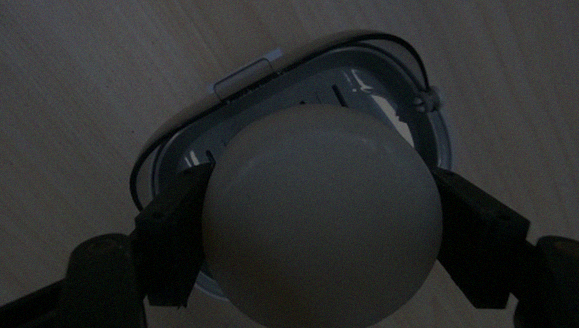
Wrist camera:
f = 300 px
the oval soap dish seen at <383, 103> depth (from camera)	5.7 inches.
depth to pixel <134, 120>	6.2 inches.
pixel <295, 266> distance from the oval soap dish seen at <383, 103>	3.9 inches.
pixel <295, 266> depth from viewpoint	3.0 inches.
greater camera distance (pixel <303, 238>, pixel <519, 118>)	Pixel <519, 118>.
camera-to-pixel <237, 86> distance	5.8 inches.
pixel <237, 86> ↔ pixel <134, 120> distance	2.3 inches.
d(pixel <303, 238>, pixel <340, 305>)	0.9 inches.
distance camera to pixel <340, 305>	3.1 inches.
